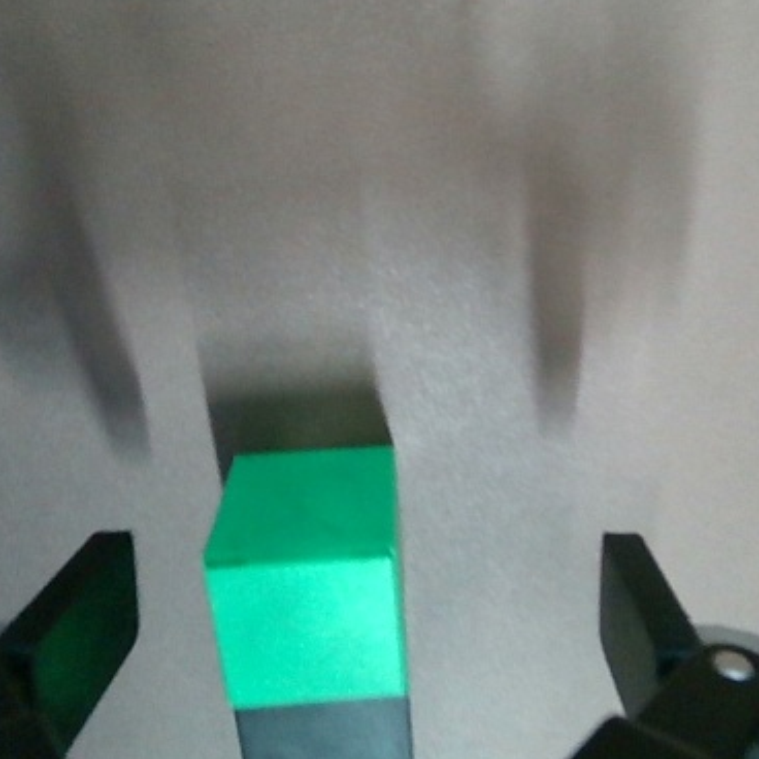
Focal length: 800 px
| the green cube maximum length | 4.6 centimetres. |
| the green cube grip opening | 3.0 centimetres. |
